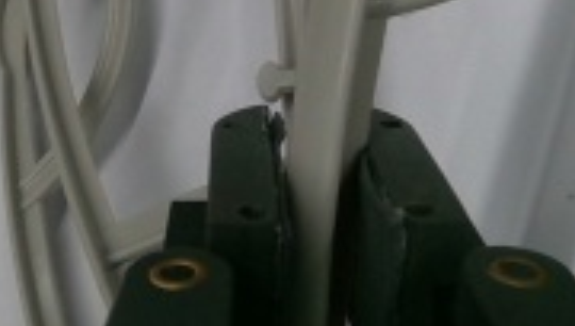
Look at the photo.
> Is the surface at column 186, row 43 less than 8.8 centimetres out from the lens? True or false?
false
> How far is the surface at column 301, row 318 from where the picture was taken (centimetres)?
9.0 centimetres
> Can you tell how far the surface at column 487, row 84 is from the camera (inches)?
7.4 inches
